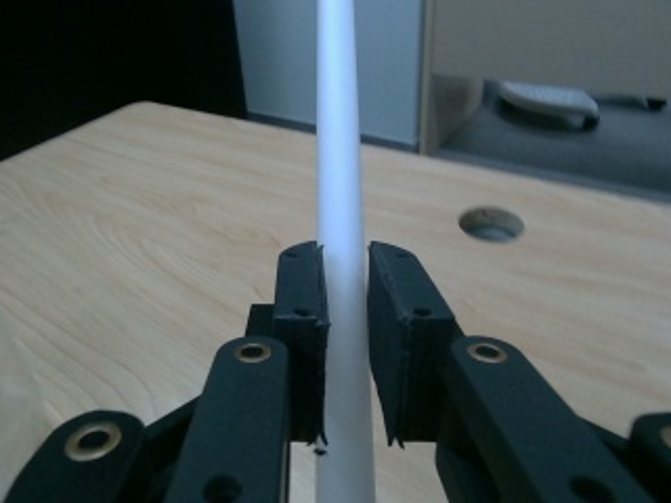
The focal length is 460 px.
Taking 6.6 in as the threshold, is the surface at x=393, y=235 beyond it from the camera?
yes
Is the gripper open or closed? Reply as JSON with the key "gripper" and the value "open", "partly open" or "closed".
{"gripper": "partly open"}
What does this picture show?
A black two-fingered gripper has its jaws on either side of an upright white rod, above a light wood-grain tabletop.
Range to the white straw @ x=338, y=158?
around 4.4 in
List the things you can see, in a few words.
Black gripper, white rod, wood-grain table, round hole, grey floor
